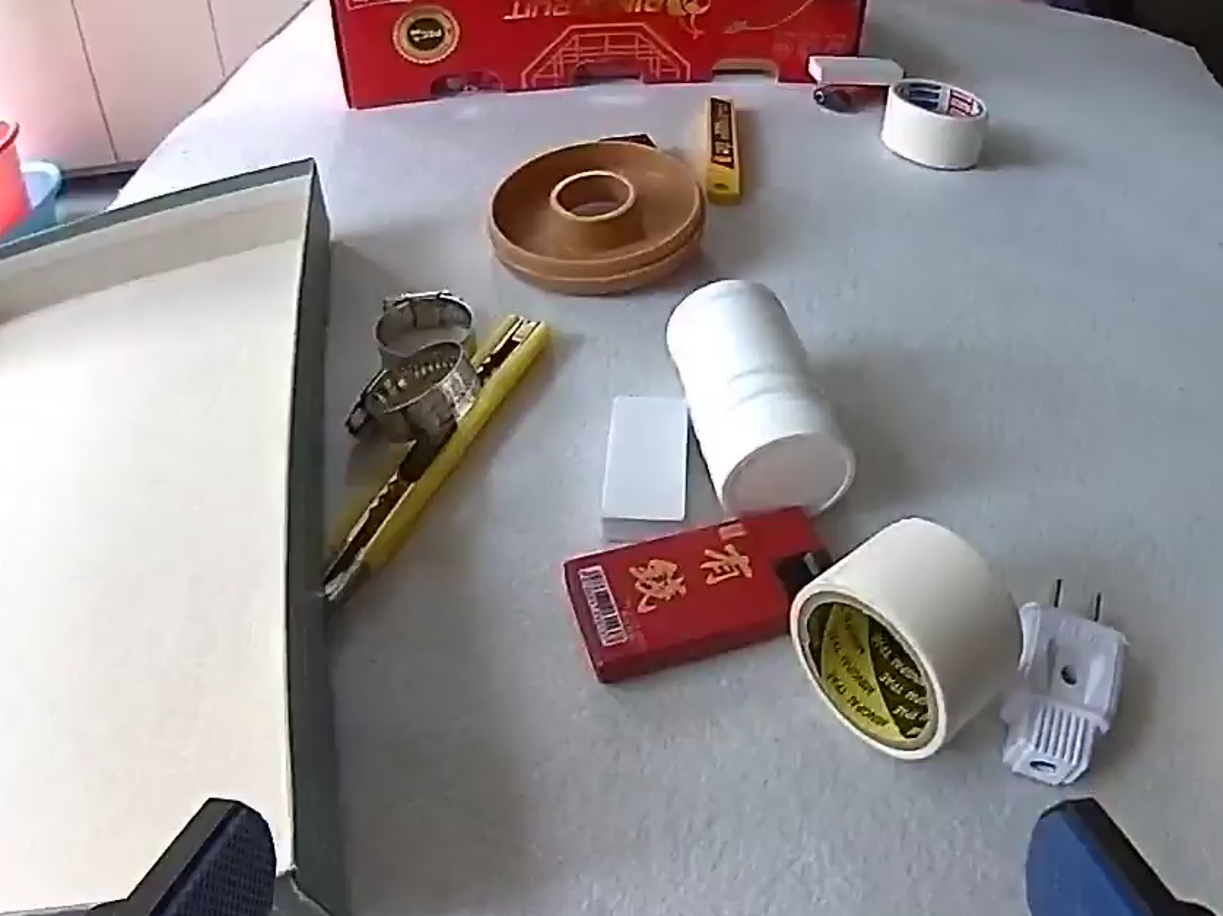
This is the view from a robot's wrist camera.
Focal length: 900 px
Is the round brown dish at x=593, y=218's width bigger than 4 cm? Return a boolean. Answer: True
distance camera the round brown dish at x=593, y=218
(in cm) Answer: 34.1 cm
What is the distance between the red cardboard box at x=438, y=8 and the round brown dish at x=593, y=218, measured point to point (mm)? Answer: 200 mm
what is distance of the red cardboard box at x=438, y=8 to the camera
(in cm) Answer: 41.3 cm
